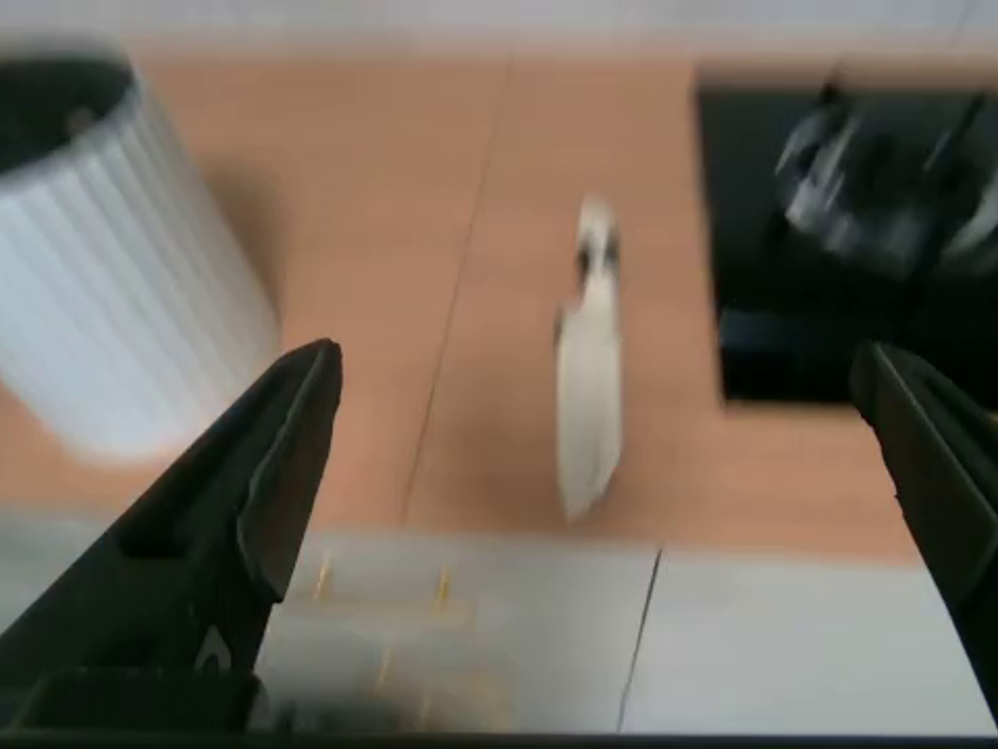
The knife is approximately 4.4 centimetres in width.
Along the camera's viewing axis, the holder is 32.4 centimetres out.
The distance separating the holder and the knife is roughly 30.3 centimetres.
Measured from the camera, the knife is 46.8 centimetres away.
